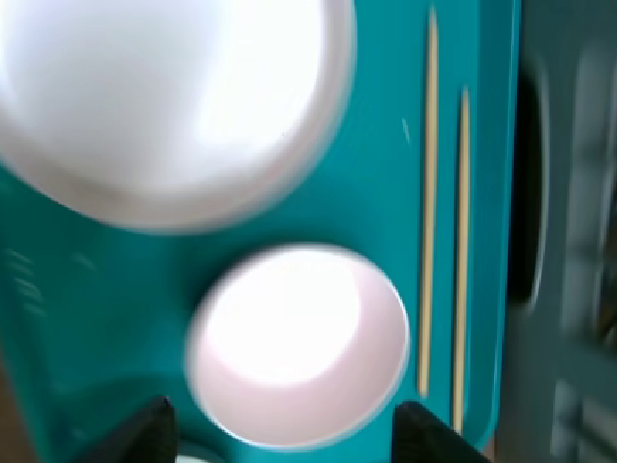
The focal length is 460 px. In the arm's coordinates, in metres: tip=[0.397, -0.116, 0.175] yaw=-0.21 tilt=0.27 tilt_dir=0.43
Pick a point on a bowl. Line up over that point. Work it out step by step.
Bowl: at (299, 344)
Going straight down, the gripper lands at: (218, 226)
Error right in the image ~ 0.047 m
Error up in the image ~ -0.076 m
Image right, in the arm's axes = (cos(yaw), sin(yaw)) = (cos(-0.21), sin(-0.21)) = (0.978, -0.208)
Image up, in the arm's axes = (-sin(yaw), cos(yaw)) = (0.208, 0.978)
Move = error right * image right + error up * image up = 0.047 * (0.978, -0.208) + (-0.076) * (0.208, 0.978) = (0.030, -0.084) m
New position = tip + move = (0.397, -0.116) + (0.030, -0.084) = (0.427, -0.200) m
Length of the move = sqrt(0.030**2 + (-0.084)**2) = 0.089 m
Lined up before moving (within 0.02 m)? 0.089 >= 0.02, so no
